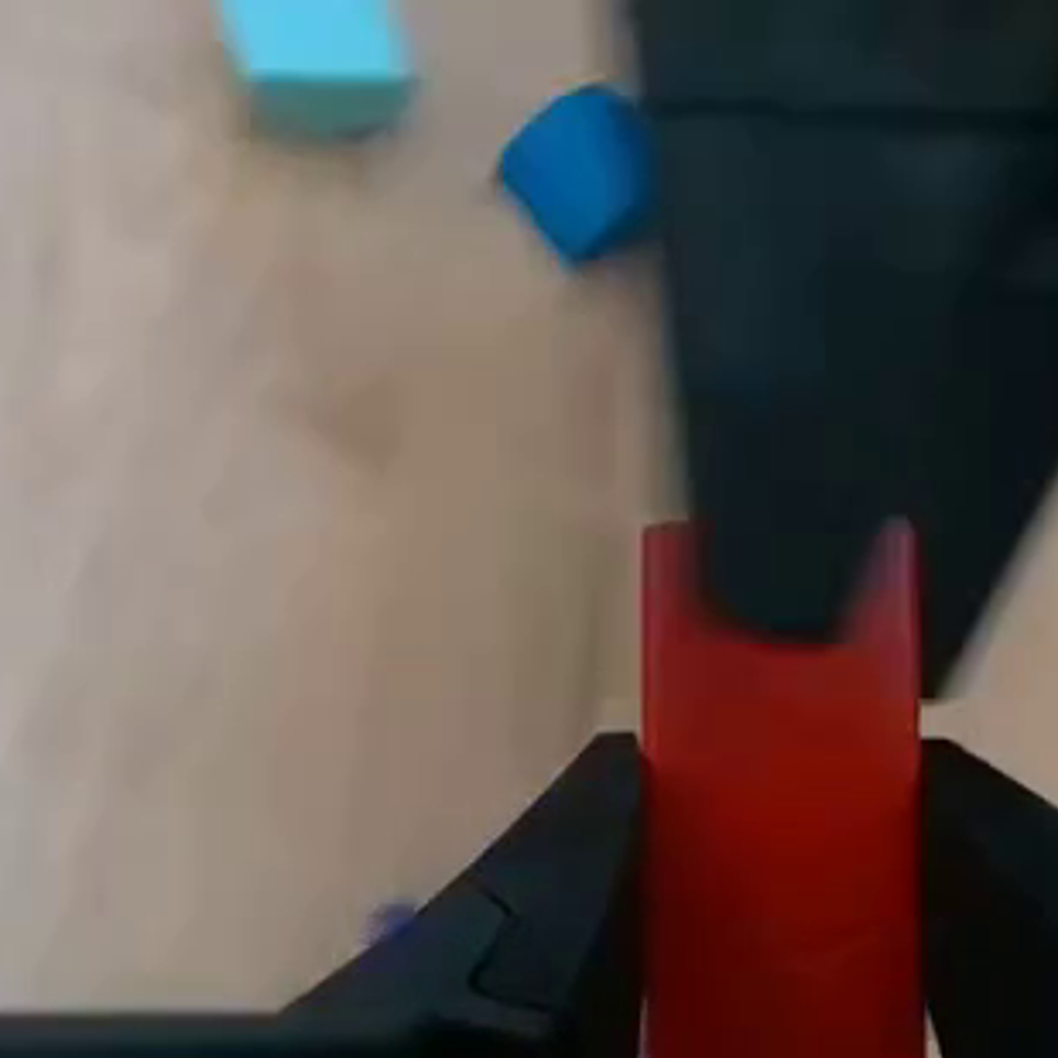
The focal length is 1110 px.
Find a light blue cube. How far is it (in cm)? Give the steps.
Location: (313, 35)
Edge pixels: (234, 61), (409, 61)
Span in pixels = 409 - 234 = 175 px
True span ≈ 3.6 cm
Distance = focal length × true span / span in pixels = 1110 × 3.6 / 175 = 22.8 cm
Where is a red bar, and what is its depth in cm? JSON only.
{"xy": [785, 1042], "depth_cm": 9.1}
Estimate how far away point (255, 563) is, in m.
0.206
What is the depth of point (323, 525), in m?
0.214
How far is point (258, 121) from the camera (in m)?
0.239
